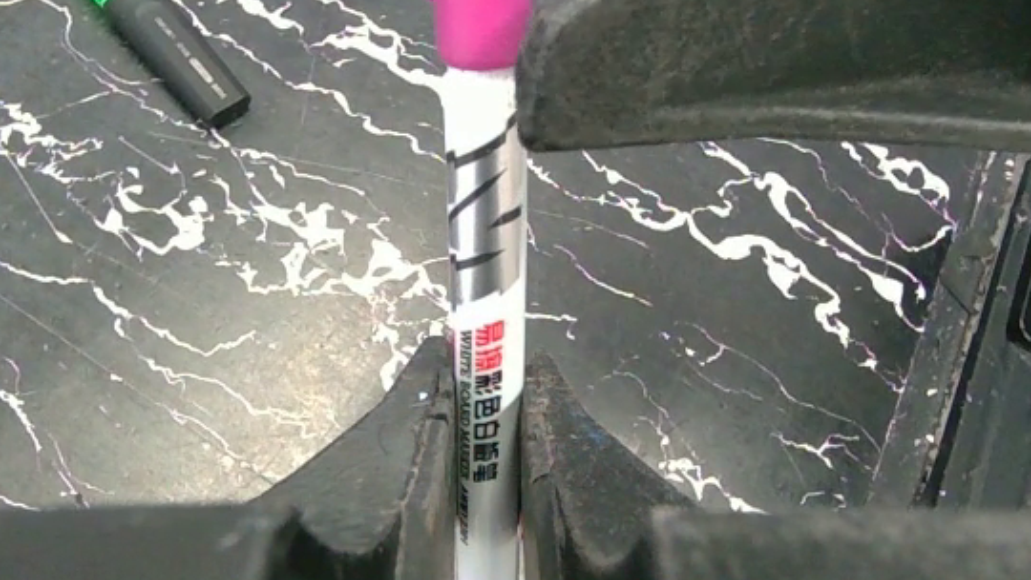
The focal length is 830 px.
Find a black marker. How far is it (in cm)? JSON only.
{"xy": [161, 35], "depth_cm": 35.9}
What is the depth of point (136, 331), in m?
0.322
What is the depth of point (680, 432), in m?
0.363
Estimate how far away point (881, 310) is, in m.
0.417
